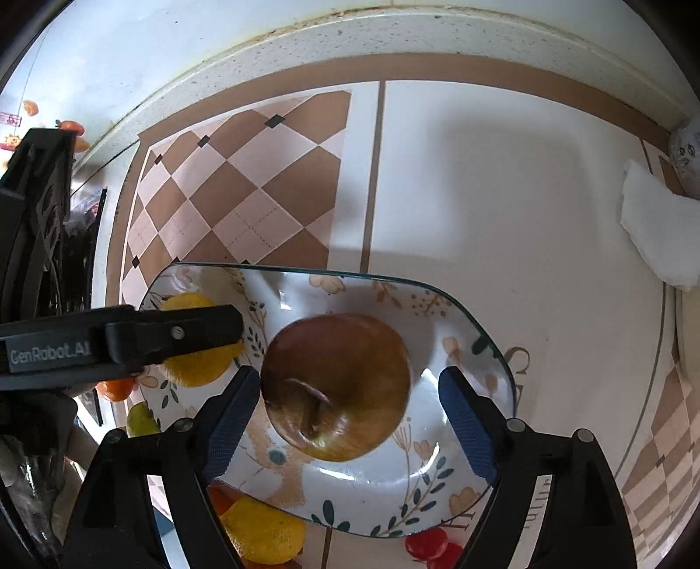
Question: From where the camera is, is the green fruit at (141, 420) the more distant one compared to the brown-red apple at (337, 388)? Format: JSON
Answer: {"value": true}

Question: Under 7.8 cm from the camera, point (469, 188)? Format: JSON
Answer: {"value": false}

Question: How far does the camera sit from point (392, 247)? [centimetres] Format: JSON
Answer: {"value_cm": 14.7}

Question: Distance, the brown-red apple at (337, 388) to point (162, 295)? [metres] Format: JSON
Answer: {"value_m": 0.172}

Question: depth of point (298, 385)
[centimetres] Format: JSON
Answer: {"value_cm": 9.1}

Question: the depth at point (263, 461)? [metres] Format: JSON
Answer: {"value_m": 0.161}

